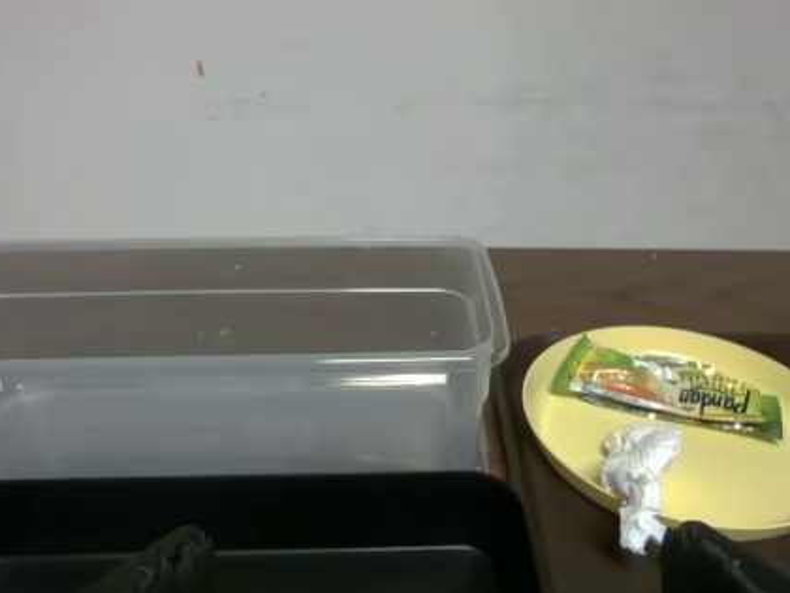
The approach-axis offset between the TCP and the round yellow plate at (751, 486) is 191 millimeters.
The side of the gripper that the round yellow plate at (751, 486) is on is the right.
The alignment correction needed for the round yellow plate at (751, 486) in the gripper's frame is 172 millimeters to the right and 144 millimeters down.
